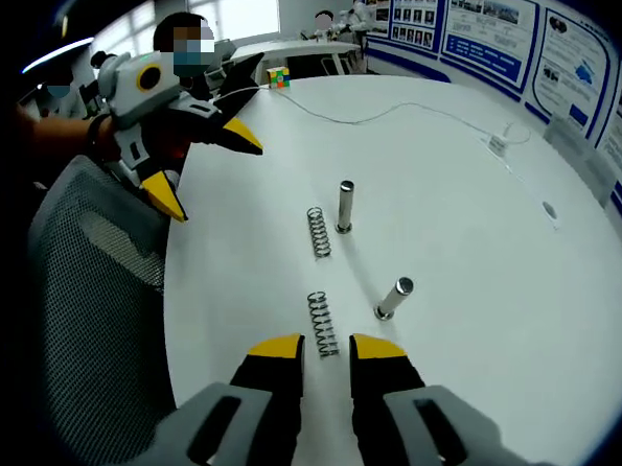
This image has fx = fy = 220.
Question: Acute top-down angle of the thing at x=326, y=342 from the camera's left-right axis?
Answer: 79°

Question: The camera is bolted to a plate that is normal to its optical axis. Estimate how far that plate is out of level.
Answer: 36°

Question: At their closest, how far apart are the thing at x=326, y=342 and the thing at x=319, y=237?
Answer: 35 millimetres

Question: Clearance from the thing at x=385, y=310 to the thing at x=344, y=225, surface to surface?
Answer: 80 millimetres

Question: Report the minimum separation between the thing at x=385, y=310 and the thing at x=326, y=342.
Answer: 37 millimetres

